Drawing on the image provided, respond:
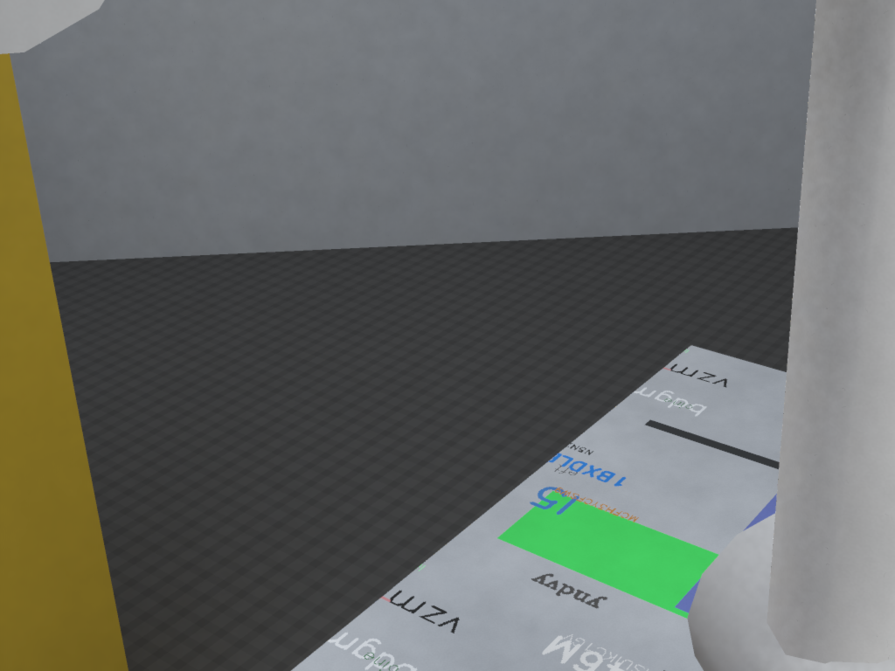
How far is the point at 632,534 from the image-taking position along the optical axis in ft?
2.427

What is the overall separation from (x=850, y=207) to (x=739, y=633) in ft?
0.511

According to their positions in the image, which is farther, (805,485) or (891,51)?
(805,485)

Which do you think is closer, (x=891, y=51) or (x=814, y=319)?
(x=891, y=51)

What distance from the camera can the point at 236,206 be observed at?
3.100m

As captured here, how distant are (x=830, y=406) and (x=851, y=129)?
75 mm

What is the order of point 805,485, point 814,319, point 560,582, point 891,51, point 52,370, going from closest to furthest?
point 891,51 < point 814,319 < point 805,485 < point 560,582 < point 52,370

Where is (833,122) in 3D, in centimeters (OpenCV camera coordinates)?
(9.3, -5.1, 29.4)

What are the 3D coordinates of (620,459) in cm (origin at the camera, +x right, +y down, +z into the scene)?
(11.5, 8.2, 81.4)

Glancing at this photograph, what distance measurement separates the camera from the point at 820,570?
346 millimetres

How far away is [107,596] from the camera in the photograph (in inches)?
55.65

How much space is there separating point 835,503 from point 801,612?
0.043 m

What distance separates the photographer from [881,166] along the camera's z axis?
11.29 inches

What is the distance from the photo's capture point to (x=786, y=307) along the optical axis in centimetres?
278.0

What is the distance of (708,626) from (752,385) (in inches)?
20.11

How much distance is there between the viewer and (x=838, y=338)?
314 millimetres

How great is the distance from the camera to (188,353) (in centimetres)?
266.5

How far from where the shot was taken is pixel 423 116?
118.81 inches

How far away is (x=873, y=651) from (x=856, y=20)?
17.7 cm

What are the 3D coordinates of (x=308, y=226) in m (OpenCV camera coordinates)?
(-0.355, -0.278, 3.134)

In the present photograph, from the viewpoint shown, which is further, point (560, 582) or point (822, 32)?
point (560, 582)

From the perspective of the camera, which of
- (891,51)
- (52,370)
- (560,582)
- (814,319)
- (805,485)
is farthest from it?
(52,370)

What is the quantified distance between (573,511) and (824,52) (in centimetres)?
50.1
